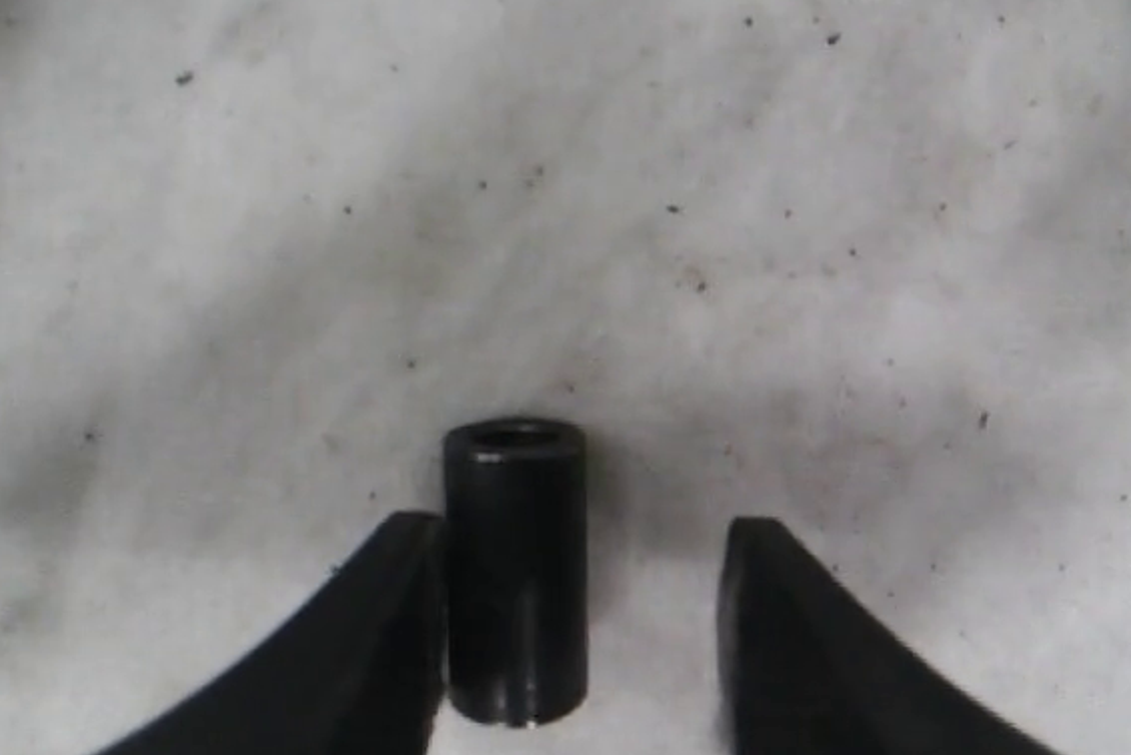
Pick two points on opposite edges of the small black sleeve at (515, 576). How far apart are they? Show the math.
Real size ≈ 3.6 cm
Edges: (515, 417), (515, 727)
Apparent size = 727 - 417 = 310 px
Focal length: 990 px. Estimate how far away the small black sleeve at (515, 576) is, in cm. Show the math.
Depth = focal length * real size / apparent size = 990 * 3.6 / 310 = 11.5 cm
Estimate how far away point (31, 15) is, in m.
0.112
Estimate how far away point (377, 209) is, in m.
0.120
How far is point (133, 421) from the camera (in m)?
0.120
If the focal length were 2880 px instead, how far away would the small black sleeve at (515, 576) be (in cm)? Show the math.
Depth = focal length * real size / apparent size = 2880 * 3.6 / 310 = 33.4 cm
